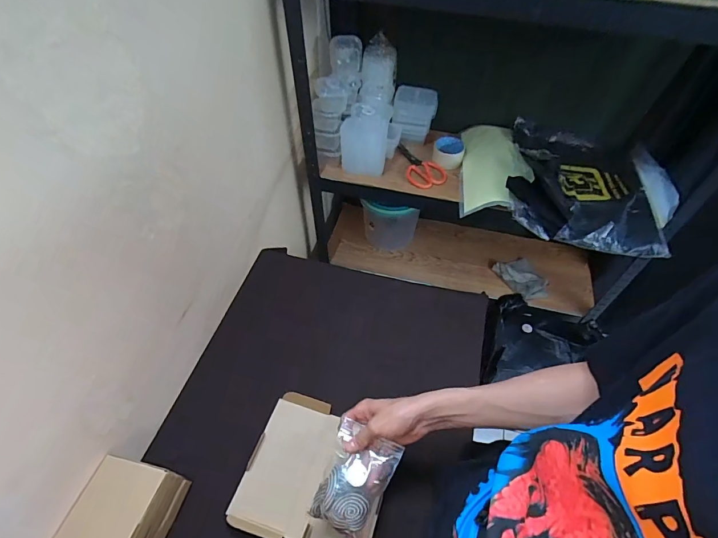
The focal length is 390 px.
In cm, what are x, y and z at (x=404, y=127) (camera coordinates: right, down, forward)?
(12.7, -38.4, 106.3)

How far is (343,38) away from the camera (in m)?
0.984

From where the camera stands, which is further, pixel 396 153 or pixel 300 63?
pixel 396 153

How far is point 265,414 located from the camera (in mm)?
752

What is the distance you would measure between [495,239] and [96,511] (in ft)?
4.227

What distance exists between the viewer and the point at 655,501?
21.0 cm

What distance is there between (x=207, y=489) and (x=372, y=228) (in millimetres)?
883

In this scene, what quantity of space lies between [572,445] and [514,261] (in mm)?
1113

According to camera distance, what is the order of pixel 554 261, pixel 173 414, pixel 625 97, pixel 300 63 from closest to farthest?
pixel 173 414, pixel 300 63, pixel 625 97, pixel 554 261

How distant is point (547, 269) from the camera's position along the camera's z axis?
1.297 m

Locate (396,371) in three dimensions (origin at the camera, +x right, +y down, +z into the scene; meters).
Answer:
(0.082, 0.220, 0.811)

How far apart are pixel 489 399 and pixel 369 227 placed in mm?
884

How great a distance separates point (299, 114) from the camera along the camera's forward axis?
93.4 centimetres

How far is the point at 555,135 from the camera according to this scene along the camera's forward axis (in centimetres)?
110.6

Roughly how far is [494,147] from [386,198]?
32.8cm

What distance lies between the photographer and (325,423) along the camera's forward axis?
0.691 m

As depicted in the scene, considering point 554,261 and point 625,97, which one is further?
point 554,261

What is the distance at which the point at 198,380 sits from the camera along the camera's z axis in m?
0.721

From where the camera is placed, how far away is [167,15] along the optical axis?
2.466 feet

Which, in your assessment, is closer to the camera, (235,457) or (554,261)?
(235,457)

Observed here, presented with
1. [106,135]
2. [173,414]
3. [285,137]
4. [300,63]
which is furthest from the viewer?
[285,137]

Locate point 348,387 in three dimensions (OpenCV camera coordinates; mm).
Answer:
(-21, 246, 794)

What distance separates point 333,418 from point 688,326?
567 mm
